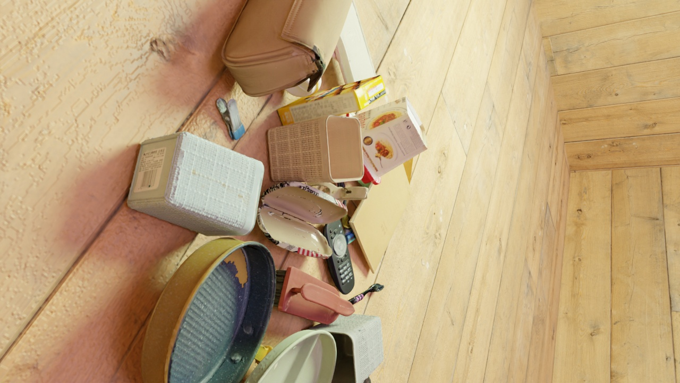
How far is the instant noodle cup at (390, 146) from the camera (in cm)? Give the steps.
Opposite edges: (362, 151), (422, 129)
Real size ≈ 11.0 cm
Size in the image = √((422 − 362)² + (151 − 129)²) = 64 px
Focal length ≈ 490 px
Distance from the camera = focal length × real size / size in the image = 490 × 11.0 / 64 = 84.2 cm
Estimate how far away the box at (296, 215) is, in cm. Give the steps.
Opposite edges: (263, 192), (339, 220)
Real size ≈ 11.5 cm
Size in the image = √((339 − 263)² + (220 − 192)²) = 81 px
Distance from the camera = focal length × real size / size in the image = 490 × 11.5 / 81 = 69.6 cm
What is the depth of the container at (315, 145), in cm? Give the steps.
Opposite edges: (267, 148), (362, 148)
Real size ≈ 13.6 cm
Size in the image = 362 − 267 = 95 px
Distance from the camera = focal length × real size / size in the image = 490 × 13.6 / 95 = 70.1 cm
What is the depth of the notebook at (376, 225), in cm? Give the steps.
Opposite edges: (409, 168), (365, 261)
Real size ≈ 19.6 cm
Size in the image = √((409 − 365)² + (261 − 168)²) = 103 px
Distance from the camera = focal length × real size / size in the image = 490 × 19.6 / 103 = 93.2 cm
